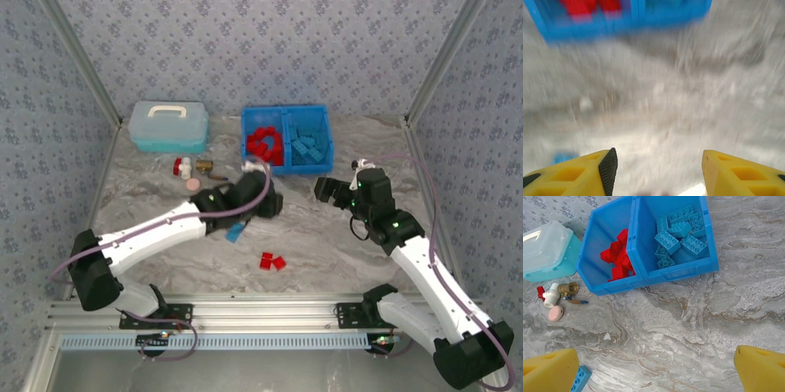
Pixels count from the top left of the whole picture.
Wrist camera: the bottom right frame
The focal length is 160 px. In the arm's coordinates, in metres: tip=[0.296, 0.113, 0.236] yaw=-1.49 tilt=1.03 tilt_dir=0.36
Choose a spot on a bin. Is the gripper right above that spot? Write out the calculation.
Bin: pixel (682, 272)
Going straight down, the gripper lands at: (710, 374)
Error right in the image: about -0.014 m
Error up in the image: about 0.184 m
Image right, in the arm's axes = (cos(yaw), sin(yaw)) = (cos(-1.49), sin(-1.49)) = (0.081, -0.997)
Image up, in the arm's axes = (-sin(yaw), cos(yaw)) = (0.997, 0.081)
Move = error right * image right + error up * image up = -0.014 * (0.081, -0.997) + 0.184 * (0.997, 0.081) = (0.182, 0.029) m
Goal = tip + move = (0.296, 0.113) + (0.182, 0.029) = (0.478, 0.142) m
Length of the move = sqrt(0.182^2 + 0.029^2) = 0.184 m
Lined up (within 0.02 m)? 0.184 >= 0.02, so no
